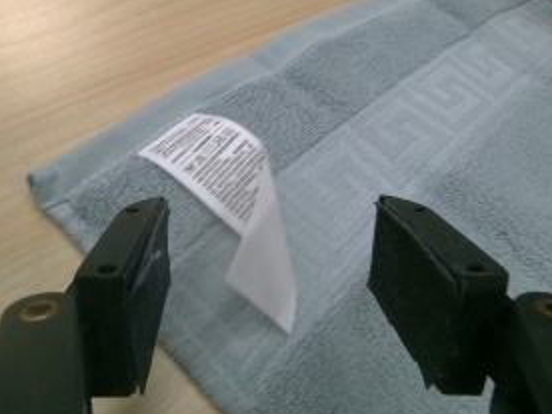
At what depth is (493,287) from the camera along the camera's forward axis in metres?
0.074

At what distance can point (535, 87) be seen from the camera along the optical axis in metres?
0.260

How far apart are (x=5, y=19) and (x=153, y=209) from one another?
14.5 cm

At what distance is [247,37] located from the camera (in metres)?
0.213

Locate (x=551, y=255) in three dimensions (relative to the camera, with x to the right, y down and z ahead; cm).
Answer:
(11.5, 2.0, 19.6)

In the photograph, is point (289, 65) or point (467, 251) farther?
point (289, 65)

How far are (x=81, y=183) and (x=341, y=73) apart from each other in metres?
0.136

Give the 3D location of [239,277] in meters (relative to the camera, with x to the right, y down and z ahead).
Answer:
(-0.013, 0.024, 0.147)

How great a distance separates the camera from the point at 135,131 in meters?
0.165

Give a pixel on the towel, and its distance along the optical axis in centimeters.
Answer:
[457, 163], 20.6 centimeters

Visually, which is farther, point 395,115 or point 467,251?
point 395,115

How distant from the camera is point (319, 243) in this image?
0.163 meters

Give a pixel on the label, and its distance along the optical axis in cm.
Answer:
[225, 177], 16.0 cm

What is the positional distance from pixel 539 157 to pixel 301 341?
6.47 inches

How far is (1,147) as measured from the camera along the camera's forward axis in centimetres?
14.5

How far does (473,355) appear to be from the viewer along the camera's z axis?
7.7cm

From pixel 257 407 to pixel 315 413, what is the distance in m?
0.017

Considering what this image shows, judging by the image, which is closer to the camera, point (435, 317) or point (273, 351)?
point (435, 317)

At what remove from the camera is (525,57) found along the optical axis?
0.902 feet
